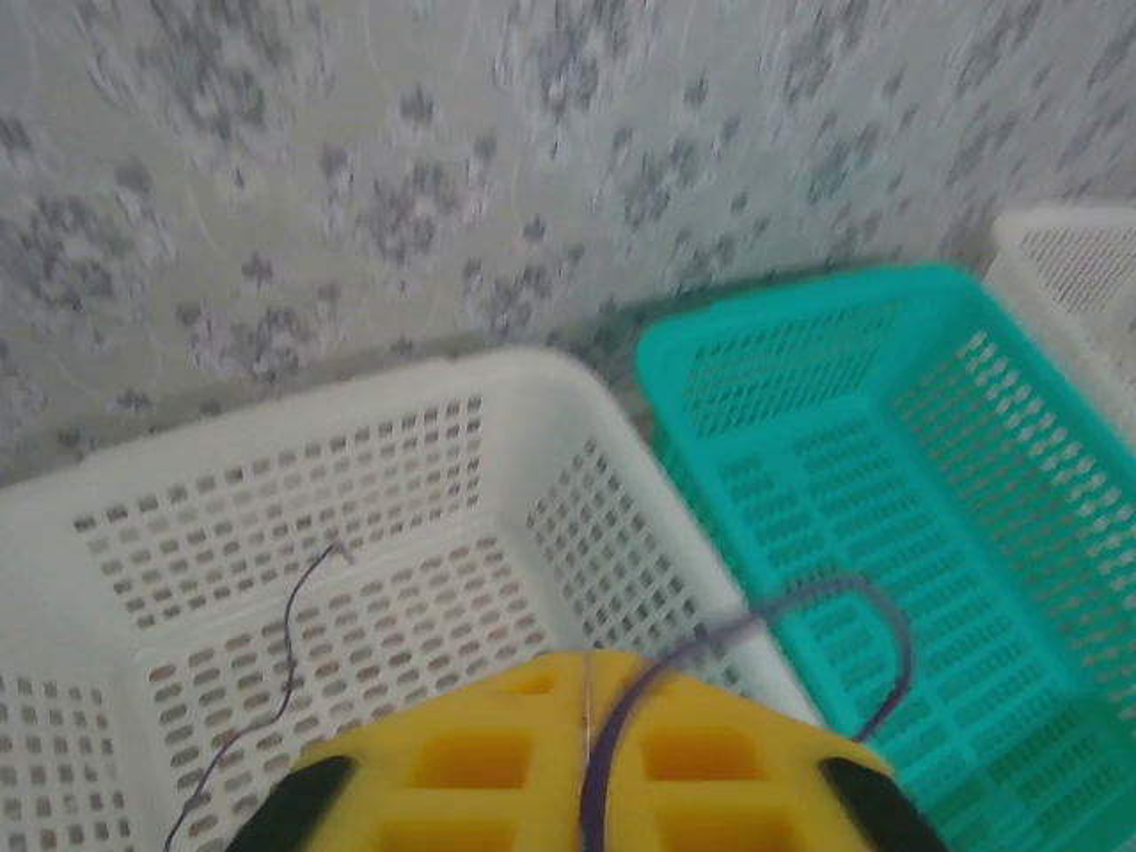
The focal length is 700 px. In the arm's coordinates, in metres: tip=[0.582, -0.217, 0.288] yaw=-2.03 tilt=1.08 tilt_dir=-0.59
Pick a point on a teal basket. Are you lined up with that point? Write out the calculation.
Teal basket: pixel (781, 382)
Spot straight below the gripper: (446, 844)
Offset right in the image ≈ 0.177 m
Offset up in the image ≈ 0.248 m
Image right, in the arm's axes = (cos(yaw), sin(yaw)) = (cos(-2.03), sin(-2.03)) = (-0.443, -0.896)
Image up, in the arm's axes = (-sin(yaw), cos(yaw)) = (0.896, -0.443)
Move = offset right × image right + offset up × image up = 0.177 × (-0.443, -0.896) + 0.248 × (0.896, -0.443) = (0.144, -0.268) m
New position = tip + move = (0.582, -0.217) + (0.144, -0.268) = (0.726, -0.485) m
Length of the move = √(0.144² + (-0.268)²) = 0.304 m
Lined up (within 0.02 m)? 0.304 ≥ 0.02, so no
